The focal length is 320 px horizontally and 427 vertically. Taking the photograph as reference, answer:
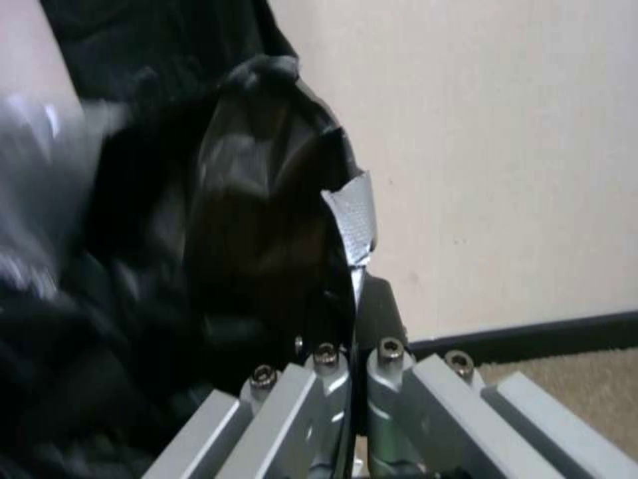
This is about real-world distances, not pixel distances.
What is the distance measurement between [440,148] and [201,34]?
0.292 meters

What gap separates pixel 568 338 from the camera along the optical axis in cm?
53.0

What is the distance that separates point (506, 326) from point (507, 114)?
0.285m

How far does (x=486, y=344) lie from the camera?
54.6 cm

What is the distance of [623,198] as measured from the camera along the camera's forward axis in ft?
1.418

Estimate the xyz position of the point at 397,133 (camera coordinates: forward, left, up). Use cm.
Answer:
(39.9, -9.7, 10.1)

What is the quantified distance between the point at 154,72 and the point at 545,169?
0.480 meters

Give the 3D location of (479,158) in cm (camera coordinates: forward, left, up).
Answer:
(41.1, -20.5, 8.1)

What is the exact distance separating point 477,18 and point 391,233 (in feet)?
0.717

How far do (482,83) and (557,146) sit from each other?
0.404ft

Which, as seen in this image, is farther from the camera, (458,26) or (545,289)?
(545,289)

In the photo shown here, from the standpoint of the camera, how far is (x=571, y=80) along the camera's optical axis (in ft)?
1.213

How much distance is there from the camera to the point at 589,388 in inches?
18.74

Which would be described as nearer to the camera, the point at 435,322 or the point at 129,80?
the point at 129,80

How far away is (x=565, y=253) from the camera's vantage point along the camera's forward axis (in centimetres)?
47.1

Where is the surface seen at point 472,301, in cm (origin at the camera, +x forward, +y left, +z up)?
(51.3, -24.4, -6.9)

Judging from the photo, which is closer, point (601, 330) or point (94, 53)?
point (94, 53)

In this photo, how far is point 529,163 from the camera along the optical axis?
413mm

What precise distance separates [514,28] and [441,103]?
91mm

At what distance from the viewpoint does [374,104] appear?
0.384 meters

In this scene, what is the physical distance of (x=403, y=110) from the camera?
387 mm
